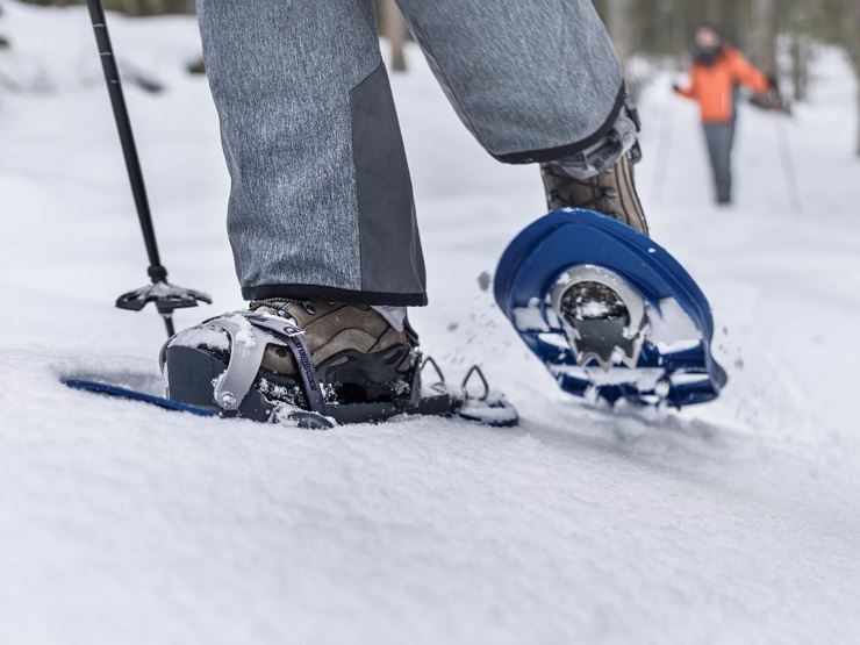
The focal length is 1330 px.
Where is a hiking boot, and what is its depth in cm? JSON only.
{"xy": [289, 343], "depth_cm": 138.9}
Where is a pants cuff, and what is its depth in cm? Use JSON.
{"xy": [332, 294], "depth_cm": 143.7}
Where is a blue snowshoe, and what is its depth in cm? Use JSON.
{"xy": [609, 310], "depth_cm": 167.3}
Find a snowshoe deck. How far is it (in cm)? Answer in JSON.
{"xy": [331, 414], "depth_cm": 143.7}
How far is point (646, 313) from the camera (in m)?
1.664
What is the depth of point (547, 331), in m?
1.784
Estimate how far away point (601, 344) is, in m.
1.700
